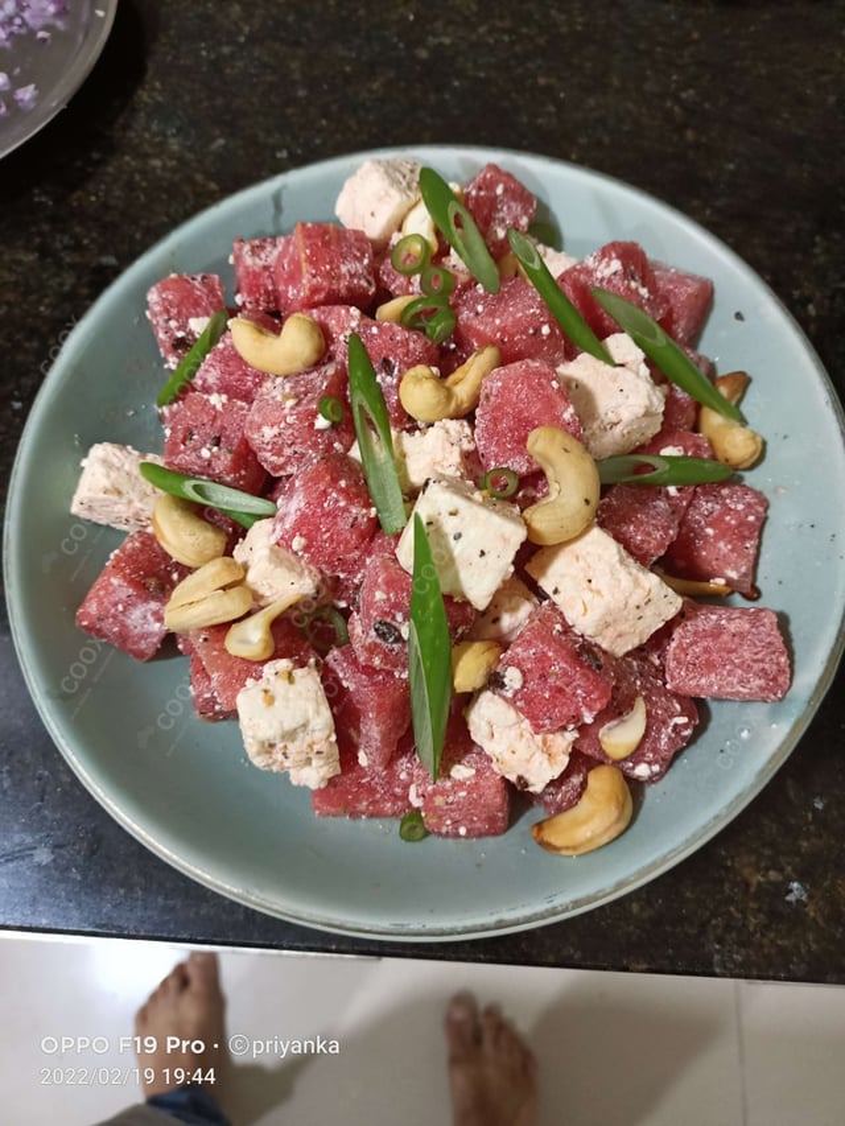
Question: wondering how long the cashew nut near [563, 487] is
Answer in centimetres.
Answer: roughly 2.5 cm

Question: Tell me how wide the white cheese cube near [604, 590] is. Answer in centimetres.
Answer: roughly 2.1 cm

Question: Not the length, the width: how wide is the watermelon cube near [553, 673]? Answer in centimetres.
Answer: roughly 2.6 cm

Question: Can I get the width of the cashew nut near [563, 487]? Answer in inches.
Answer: roughly 0.7 in

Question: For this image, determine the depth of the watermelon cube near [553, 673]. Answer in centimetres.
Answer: roughly 27.2 cm

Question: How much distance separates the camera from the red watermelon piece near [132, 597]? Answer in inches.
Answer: roughly 11.6 in

